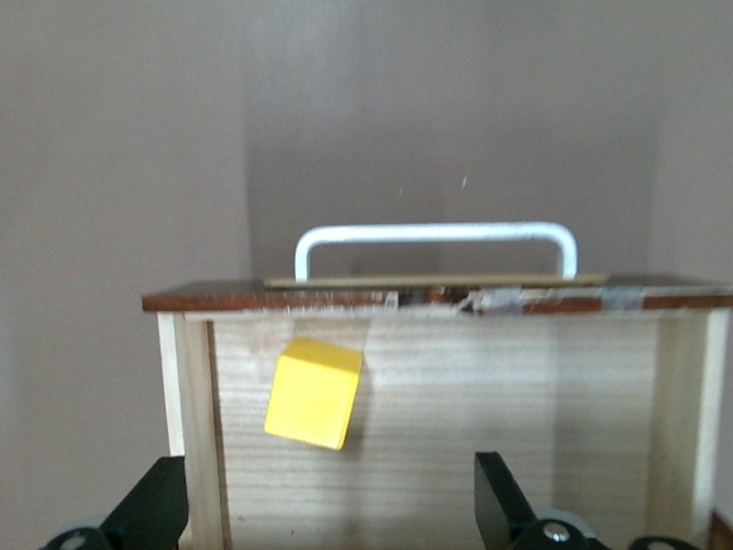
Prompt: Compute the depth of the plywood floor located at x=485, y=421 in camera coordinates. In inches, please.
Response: 13.4in

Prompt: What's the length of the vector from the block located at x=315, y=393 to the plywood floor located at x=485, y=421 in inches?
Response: 5.1in

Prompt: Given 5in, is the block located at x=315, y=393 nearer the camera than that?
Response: nope

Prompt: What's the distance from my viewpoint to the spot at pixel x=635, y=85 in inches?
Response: 16.0in

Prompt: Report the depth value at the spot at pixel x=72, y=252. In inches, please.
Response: 17.5in

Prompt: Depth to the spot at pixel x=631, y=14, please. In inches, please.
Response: 15.6in

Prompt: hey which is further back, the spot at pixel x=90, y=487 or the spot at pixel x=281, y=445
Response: the spot at pixel x=90, y=487

